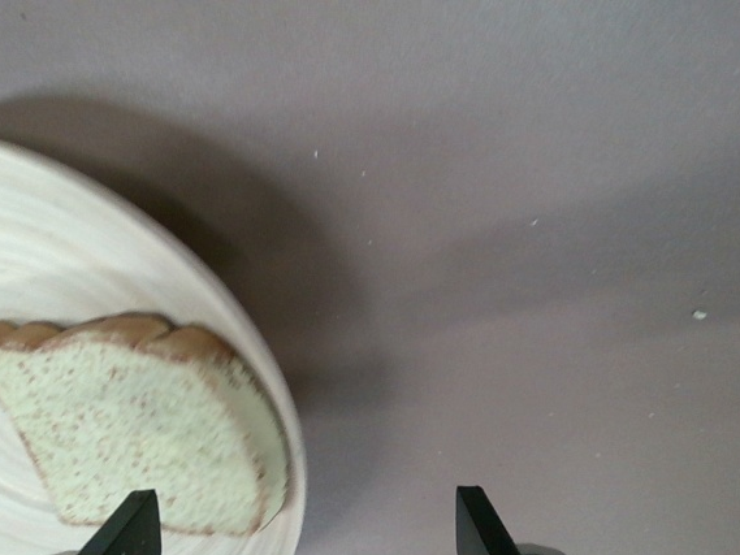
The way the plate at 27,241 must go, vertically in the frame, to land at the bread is down.
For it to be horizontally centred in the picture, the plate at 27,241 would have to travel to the right.
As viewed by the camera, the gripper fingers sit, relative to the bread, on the right.
